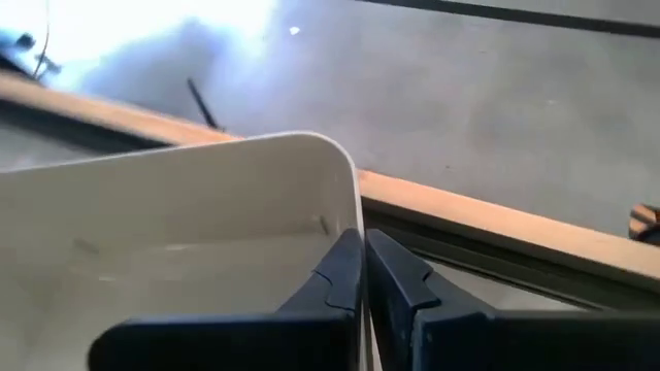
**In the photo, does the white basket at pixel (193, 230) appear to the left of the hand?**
Yep

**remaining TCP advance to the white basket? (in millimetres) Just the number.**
72

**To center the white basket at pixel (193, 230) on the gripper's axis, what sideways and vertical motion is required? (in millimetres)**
92 left, 34 down

